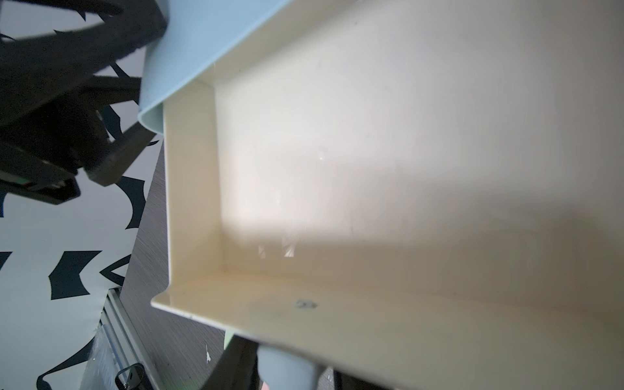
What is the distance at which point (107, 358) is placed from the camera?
458 mm

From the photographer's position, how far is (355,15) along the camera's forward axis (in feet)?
0.31

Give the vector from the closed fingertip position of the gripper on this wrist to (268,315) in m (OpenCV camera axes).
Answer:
(-0.013, -0.008, -0.012)

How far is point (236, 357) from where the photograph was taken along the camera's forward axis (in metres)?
0.06

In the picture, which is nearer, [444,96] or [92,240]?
[444,96]

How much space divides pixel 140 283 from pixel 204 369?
0.24 m

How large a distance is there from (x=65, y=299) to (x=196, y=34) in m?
0.65

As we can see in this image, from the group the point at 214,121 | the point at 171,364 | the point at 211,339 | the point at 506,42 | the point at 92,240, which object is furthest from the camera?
the point at 92,240

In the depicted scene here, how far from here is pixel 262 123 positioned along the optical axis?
13.0 cm

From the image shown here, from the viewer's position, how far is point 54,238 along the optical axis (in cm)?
42.7

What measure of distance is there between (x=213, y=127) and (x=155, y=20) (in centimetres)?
6.0

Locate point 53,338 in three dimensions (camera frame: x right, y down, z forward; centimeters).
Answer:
(-52.7, 28.2, 46.3)

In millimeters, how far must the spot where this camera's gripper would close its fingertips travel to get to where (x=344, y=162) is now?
69

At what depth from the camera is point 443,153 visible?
0.275 feet

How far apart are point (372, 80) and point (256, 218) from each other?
93mm

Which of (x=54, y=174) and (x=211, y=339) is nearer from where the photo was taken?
(x=54, y=174)

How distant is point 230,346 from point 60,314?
0.66 m

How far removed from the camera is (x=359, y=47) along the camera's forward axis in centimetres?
9.6

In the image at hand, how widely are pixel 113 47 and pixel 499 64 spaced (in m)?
0.15

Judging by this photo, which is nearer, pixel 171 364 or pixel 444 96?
pixel 444 96

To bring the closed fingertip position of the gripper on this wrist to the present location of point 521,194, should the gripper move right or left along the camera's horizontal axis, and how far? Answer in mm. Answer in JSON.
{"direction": "right", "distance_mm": 75}

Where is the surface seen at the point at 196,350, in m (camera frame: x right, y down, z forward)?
(-0.149, 0.205, 0.313)

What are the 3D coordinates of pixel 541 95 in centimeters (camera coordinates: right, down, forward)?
(7.7, -3.0, 6.9)

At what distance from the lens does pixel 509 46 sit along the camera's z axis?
0.07 metres

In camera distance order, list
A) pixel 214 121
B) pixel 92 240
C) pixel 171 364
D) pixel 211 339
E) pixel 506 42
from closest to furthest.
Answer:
pixel 506 42 → pixel 214 121 → pixel 211 339 → pixel 171 364 → pixel 92 240

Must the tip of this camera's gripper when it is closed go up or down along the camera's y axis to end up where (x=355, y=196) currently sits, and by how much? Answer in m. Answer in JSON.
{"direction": "up", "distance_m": 0.051}

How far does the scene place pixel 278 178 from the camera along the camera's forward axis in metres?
0.12
